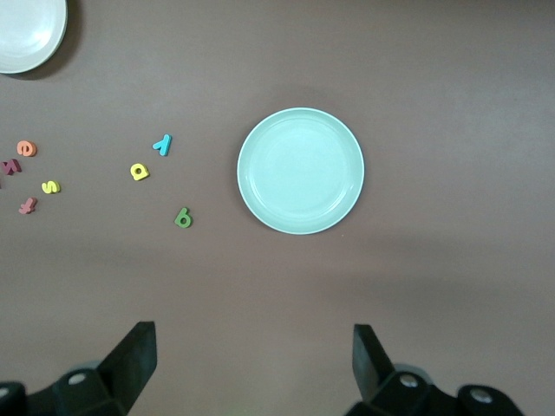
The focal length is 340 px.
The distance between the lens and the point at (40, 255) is 59 cm.
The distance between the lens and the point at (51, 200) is 57 cm.
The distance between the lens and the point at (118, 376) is 11 cm.
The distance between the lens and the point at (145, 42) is 52 cm.
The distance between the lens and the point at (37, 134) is 55 cm.
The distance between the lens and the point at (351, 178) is 54 cm.
